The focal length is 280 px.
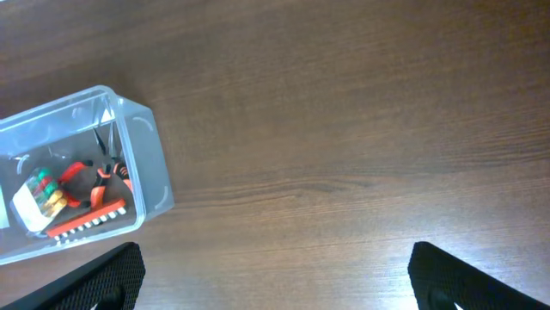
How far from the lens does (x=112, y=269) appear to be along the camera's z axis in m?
0.08

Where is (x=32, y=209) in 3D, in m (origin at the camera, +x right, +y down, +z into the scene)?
(-0.375, 0.087, 0.431)

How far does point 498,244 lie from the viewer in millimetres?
351

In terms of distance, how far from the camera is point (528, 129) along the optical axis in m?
0.35

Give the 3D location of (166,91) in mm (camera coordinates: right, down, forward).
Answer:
(-167, -98, 438)

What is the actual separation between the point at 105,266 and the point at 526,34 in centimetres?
49.1

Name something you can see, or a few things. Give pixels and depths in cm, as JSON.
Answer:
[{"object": "case", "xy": [34, 202], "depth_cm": 42.9}, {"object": "container", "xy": [150, 168], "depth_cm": 38.1}, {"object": "pliers", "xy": [99, 195], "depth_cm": 44.0}]

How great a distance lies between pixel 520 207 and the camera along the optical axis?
34.7 cm

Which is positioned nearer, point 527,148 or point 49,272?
point 527,148

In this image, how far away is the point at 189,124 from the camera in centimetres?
43.0

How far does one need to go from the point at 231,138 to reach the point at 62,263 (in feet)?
1.20

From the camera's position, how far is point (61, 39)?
1.561 ft

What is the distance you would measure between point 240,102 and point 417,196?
0.914 feet

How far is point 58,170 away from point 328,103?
46.2cm

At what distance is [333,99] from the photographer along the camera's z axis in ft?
1.28

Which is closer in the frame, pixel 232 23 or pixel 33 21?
pixel 232 23

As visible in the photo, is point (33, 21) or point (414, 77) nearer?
point (414, 77)

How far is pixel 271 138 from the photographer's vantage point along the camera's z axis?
0.41 metres
